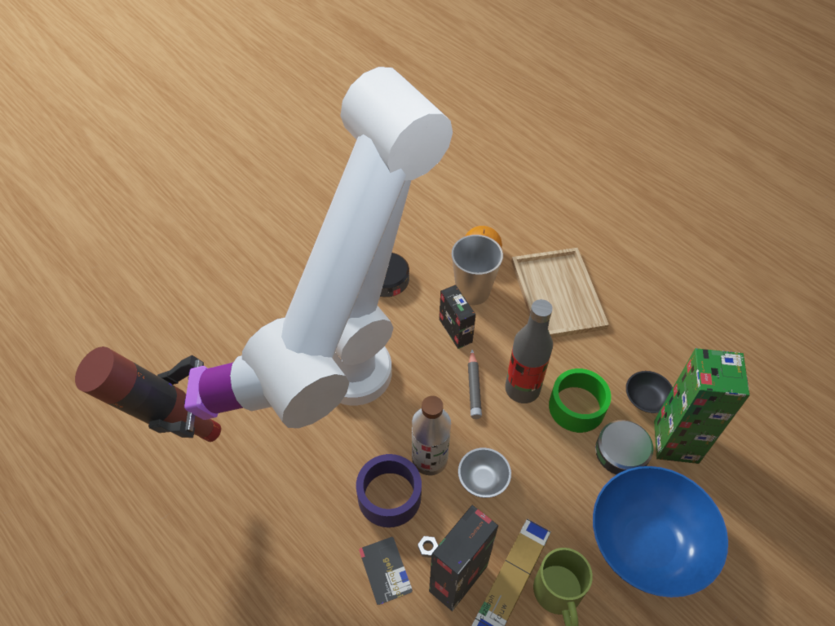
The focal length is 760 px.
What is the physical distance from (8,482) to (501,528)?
76.1 cm

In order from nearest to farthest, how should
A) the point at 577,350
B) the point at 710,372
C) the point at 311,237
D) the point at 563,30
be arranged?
1. the point at 710,372
2. the point at 577,350
3. the point at 311,237
4. the point at 563,30

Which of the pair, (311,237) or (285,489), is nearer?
(285,489)

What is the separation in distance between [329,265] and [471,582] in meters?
0.497

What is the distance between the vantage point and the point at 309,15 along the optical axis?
188.9cm

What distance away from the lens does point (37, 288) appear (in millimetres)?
1395

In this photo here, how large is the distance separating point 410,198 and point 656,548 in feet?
2.616

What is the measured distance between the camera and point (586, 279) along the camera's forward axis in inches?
55.09

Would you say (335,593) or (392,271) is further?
(392,271)

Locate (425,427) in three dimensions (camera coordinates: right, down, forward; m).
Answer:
(0.011, 0.162, 1.080)

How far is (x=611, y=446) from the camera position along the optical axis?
1.183 metres

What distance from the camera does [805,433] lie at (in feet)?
4.058

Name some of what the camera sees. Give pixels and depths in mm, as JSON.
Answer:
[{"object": "bowl", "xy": [484, 473], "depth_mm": 1189}, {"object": "bottle", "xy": [530, 355], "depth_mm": 1149}]

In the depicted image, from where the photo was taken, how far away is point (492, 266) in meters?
1.362

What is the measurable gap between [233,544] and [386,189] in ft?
1.926

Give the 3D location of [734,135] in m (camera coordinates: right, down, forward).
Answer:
(0.685, -0.383, 1.647)

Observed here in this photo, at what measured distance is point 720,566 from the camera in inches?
41.42

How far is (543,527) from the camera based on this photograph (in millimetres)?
1106
